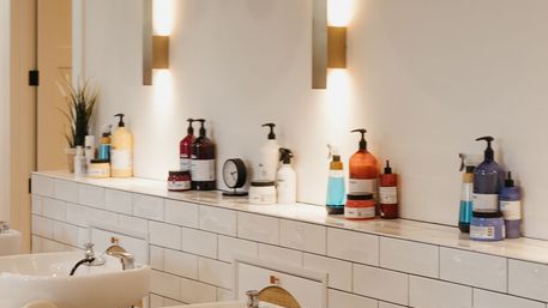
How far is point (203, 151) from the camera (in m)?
4.629
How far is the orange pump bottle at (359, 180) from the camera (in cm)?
376.4
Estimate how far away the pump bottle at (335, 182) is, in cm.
386.2
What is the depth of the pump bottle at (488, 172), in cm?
333.2
